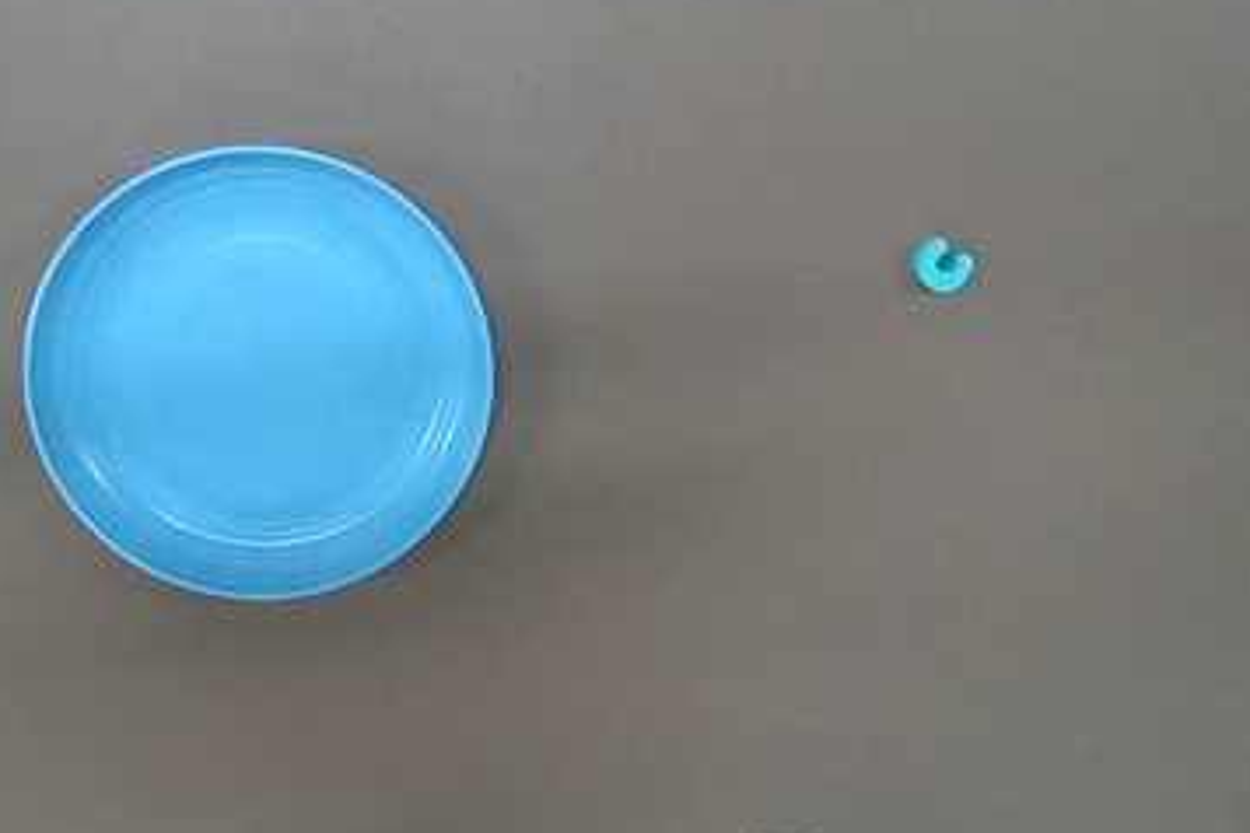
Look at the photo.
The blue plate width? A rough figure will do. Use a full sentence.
The blue plate measures 8 inches across.
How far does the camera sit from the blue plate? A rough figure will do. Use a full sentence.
From the lens, the blue plate is about 23 inches away.
